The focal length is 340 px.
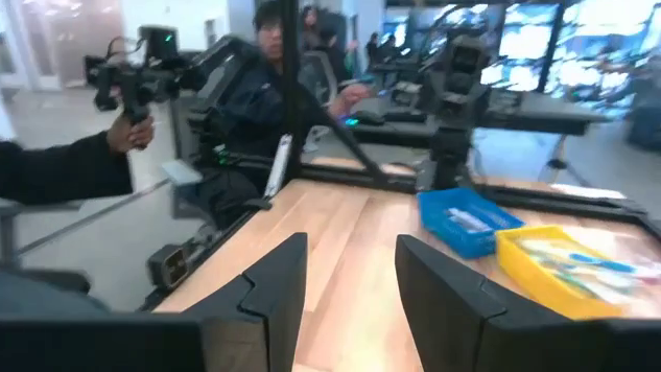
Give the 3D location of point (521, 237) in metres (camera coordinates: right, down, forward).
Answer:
(0.290, 0.078, 0.515)

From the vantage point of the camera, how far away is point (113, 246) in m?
1.927

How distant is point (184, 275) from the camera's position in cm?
47.0

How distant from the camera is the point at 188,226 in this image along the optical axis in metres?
2.153

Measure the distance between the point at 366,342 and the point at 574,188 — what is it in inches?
28.27

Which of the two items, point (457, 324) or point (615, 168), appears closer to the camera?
point (457, 324)

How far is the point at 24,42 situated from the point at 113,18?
3.031ft

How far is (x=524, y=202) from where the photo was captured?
2.343ft

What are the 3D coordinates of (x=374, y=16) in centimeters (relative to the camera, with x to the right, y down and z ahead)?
(46.8, -181.2, 362.7)

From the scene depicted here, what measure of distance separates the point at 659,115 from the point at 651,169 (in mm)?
888

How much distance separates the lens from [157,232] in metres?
2.080

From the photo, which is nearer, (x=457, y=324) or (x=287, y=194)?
(x=457, y=324)

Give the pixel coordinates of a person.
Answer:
[260, 70]

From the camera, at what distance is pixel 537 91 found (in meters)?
1.342

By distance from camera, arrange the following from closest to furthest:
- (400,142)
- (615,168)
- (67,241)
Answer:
(400,142), (67,241), (615,168)

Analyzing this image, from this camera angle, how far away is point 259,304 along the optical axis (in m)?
0.062

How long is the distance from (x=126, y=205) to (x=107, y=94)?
7.106 feet

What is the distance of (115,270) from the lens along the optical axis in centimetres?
172.8
